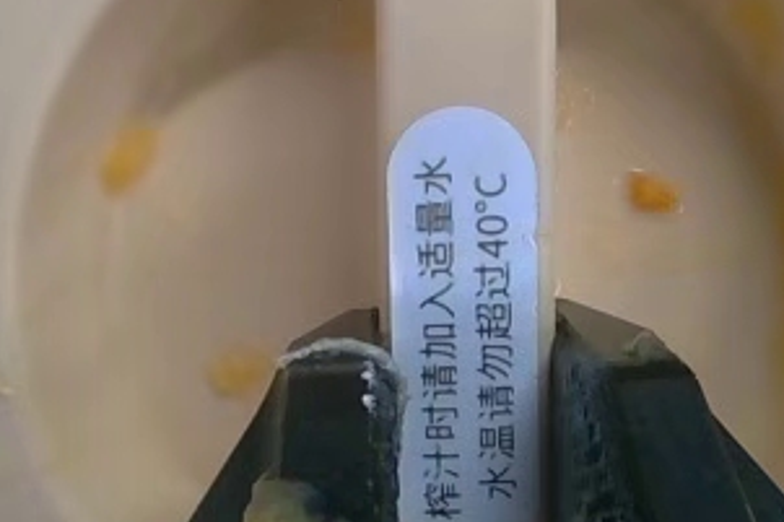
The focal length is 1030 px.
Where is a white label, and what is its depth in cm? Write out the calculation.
Position in the image: (463, 325)
Opposite edges: (390, 339), (538, 336)
Span in the image = sqrt((538 - 390)^2 + (339 - 336)^2) = 148 px
Real span: about 1.3 cm
Depth = focal length * real span / span in the image = 1030 * 1.3 / 148 = 9.0 cm
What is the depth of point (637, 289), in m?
0.115
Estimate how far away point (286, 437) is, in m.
0.073
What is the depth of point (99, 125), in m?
0.108
